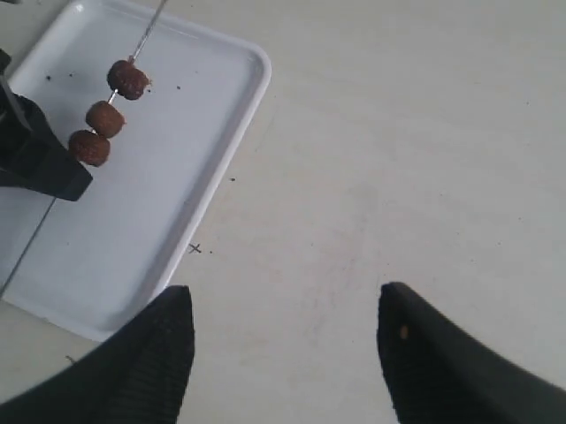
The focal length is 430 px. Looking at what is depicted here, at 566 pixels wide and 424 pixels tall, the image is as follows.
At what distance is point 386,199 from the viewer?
13.24 inches

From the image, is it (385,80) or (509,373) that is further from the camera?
(385,80)

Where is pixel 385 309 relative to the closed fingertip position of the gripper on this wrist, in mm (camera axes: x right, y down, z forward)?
(25, -4, -8)

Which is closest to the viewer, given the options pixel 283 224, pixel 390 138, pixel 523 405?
pixel 523 405

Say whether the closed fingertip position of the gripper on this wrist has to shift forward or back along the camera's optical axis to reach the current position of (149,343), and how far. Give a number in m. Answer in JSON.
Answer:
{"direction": "back", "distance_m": 0.034}

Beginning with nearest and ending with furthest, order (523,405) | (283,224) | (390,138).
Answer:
1. (523,405)
2. (283,224)
3. (390,138)

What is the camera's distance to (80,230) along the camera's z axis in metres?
0.323

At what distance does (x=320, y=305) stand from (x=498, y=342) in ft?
0.397

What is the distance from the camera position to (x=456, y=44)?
1.296 ft

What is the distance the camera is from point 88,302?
304 mm

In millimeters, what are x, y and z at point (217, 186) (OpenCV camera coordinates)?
(-49, -7, 334)

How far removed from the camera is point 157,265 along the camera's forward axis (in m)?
0.315

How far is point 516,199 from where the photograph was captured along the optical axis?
337 mm

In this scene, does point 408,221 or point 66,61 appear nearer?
point 408,221

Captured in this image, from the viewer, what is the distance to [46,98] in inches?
14.41

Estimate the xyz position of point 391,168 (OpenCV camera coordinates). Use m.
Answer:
(0.088, -0.021, 0.346)

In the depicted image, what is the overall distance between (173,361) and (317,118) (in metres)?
0.288

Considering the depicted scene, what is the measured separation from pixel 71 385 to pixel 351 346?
24.8cm

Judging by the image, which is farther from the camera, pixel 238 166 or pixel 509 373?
pixel 238 166

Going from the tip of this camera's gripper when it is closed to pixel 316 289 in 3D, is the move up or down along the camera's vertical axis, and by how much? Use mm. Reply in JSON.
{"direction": "down", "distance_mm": 33}

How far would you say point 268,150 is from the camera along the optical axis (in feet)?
1.154

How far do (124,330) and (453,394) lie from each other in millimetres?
64

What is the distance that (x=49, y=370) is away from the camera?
0.946 ft

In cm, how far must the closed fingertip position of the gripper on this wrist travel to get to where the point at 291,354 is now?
18.8

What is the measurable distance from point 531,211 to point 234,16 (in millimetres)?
301

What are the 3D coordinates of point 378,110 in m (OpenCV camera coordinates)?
(0.082, -0.071, 0.367)

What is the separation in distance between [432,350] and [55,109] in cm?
36.6
